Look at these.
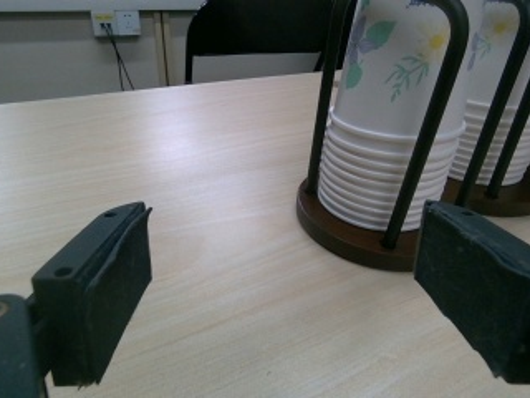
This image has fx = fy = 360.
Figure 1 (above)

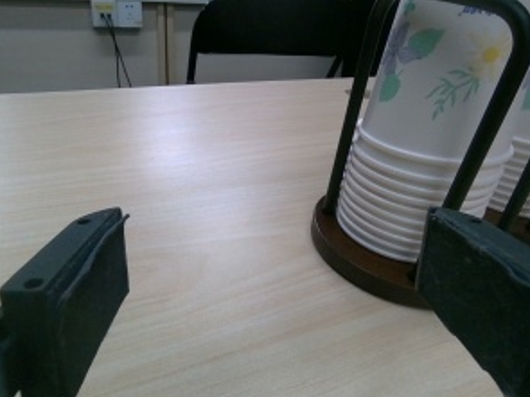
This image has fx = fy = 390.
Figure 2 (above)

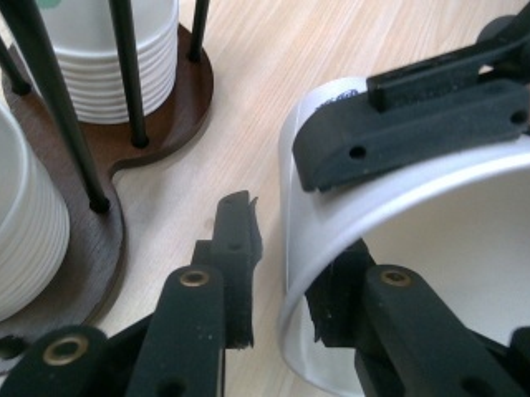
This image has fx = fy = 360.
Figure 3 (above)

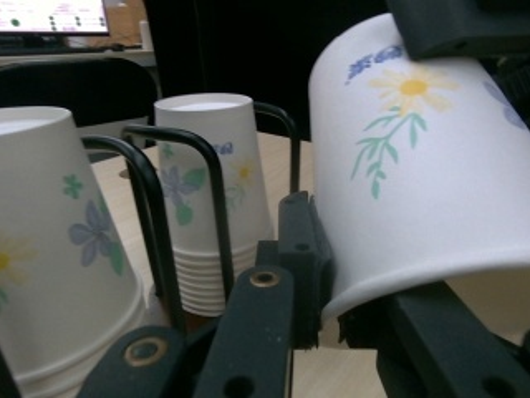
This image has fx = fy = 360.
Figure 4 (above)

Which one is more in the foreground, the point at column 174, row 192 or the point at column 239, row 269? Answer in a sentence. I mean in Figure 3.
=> The point at column 239, row 269 sits closer.
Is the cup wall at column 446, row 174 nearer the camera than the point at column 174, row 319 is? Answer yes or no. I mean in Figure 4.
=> yes
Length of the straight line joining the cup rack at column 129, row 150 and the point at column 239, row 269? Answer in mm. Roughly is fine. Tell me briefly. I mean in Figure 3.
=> Approximately 118 millimetres.
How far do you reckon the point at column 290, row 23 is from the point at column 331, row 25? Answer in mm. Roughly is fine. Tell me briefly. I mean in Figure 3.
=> Looks like 32 millimetres.
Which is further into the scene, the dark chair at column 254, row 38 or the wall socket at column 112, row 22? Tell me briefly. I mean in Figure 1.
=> Farther: the wall socket
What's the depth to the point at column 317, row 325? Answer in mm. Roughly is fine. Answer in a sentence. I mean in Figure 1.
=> It's about 163 millimetres away.
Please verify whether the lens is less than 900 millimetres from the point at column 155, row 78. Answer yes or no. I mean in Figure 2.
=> no
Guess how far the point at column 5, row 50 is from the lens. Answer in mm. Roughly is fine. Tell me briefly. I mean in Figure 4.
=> Approximately 1440 millimetres.
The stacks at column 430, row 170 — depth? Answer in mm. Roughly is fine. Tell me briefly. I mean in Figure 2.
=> Looks like 176 millimetres.
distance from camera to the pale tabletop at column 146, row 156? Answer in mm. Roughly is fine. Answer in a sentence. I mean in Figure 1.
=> I'd say 303 millimetres.
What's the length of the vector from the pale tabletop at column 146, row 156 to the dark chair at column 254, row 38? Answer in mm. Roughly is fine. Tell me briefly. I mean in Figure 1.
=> Looks like 813 millimetres.
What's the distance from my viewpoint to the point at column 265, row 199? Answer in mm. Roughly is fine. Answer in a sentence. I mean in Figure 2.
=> That's 265 millimetres.
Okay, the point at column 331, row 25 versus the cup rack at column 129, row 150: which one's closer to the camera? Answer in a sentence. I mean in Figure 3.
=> The closer one is the cup rack at column 129, row 150.
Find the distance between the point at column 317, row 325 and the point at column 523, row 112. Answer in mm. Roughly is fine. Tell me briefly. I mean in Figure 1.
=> Straight line: 174 millimetres.
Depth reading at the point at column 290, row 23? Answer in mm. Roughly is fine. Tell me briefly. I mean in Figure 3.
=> 251 millimetres, roughly.
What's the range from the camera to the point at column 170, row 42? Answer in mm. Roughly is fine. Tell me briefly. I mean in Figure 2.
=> 1443 millimetres, roughly.
